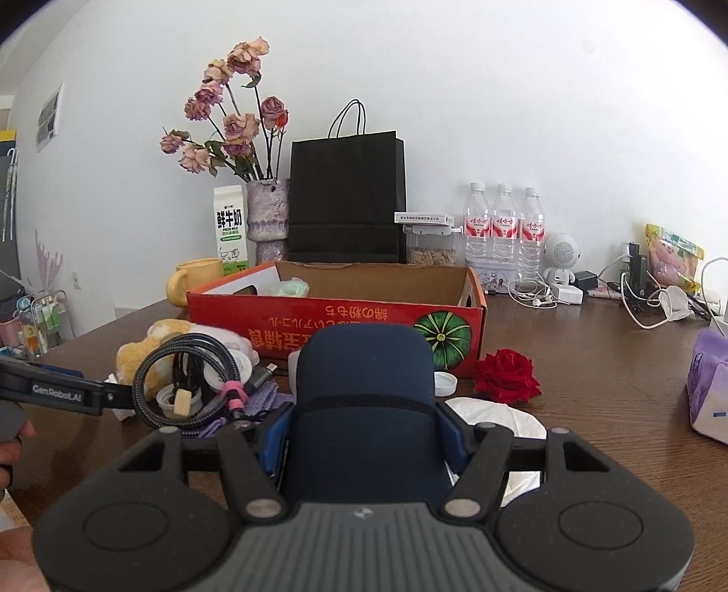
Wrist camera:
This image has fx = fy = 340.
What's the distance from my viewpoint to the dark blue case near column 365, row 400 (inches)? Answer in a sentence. The estimated depth of the dark blue case near column 365, row 400 from the camera is 4 inches.
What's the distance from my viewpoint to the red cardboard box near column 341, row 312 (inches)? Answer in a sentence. The estimated depth of the red cardboard box near column 341, row 312 from the camera is 12 inches.
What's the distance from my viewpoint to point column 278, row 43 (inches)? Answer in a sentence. The estimated depth of point column 278, row 43 from the camera is 27 inches.
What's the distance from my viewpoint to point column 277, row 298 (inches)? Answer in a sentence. The estimated depth of point column 277, row 298 from the camera is 13 inches.
